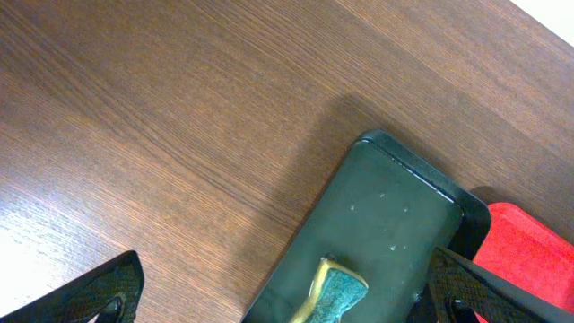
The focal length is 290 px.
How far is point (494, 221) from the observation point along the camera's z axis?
37.3cm

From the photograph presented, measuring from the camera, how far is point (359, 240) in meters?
0.35

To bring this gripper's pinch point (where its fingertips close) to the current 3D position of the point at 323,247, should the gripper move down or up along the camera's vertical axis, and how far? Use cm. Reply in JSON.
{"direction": "down", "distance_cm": 6.6}

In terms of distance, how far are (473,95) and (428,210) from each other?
165 millimetres

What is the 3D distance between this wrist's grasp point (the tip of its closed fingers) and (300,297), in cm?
27.1

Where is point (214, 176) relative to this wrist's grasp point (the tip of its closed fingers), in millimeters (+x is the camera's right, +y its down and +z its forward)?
(-83, -18, 236)

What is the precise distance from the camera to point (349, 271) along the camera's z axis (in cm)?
32.9

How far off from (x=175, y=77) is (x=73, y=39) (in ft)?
0.38

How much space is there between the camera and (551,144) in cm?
39.3

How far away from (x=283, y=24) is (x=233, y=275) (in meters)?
0.30

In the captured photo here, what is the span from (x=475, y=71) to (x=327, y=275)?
1.071 feet

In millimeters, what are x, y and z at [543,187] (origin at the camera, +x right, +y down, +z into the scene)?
(345, 34, 389)

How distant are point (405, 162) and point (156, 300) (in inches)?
12.77

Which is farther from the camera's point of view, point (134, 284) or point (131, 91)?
point (131, 91)

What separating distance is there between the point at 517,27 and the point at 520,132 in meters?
0.14

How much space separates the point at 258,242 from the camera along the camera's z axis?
33.5 cm

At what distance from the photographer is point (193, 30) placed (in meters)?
0.34

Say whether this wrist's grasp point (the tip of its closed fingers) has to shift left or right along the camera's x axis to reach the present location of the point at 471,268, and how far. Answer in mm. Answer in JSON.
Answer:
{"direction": "right", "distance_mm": 49}

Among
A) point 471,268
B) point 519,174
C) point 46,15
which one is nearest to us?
point 471,268

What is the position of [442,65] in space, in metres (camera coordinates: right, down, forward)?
(0.201, -0.125, 0.377)

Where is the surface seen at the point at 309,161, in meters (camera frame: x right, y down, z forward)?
(0.025, 0.000, 0.347)

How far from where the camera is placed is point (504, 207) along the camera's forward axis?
364 millimetres

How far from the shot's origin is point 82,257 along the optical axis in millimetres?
309

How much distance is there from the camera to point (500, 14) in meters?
0.39

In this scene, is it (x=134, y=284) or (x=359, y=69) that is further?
(x=359, y=69)

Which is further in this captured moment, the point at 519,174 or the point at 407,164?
the point at 519,174

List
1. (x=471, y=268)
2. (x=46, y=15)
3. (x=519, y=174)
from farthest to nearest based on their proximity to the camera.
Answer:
(x=519, y=174) → (x=46, y=15) → (x=471, y=268)
